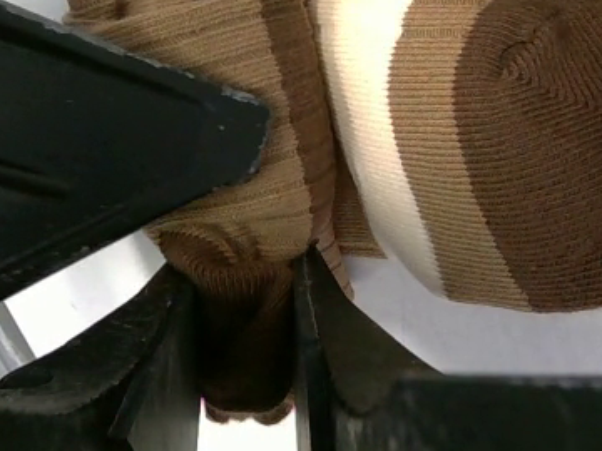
Query: Please compare point (283,333) and point (497,268) and say which is nearer to the camera.
Result: point (283,333)
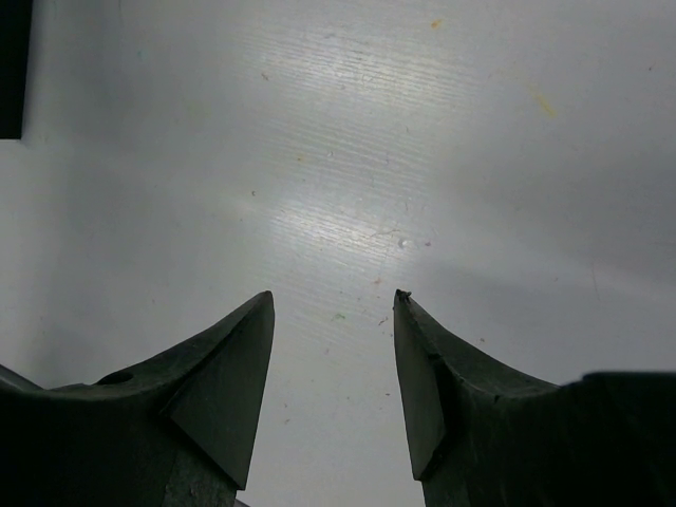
Query: Please compare point (143,317) and point (207,101) and say which is nearer to the camera.
Result: point (207,101)
